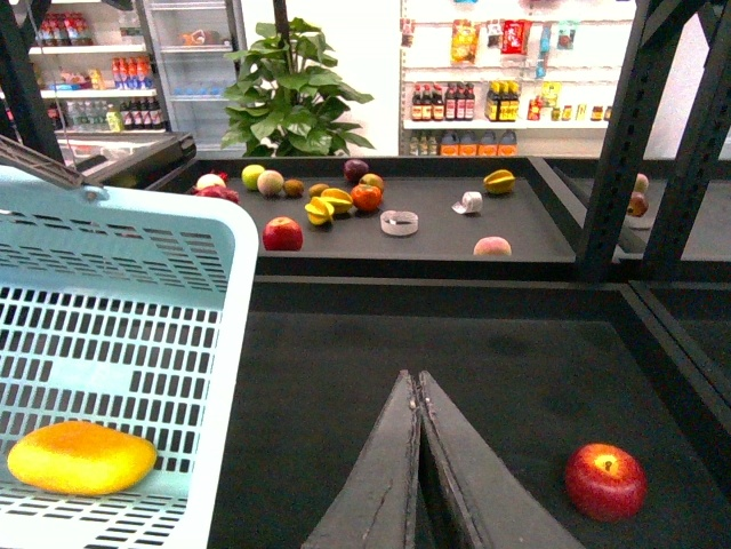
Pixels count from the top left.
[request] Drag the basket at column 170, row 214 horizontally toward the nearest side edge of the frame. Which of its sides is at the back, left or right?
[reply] right
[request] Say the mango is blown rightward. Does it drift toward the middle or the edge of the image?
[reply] the middle
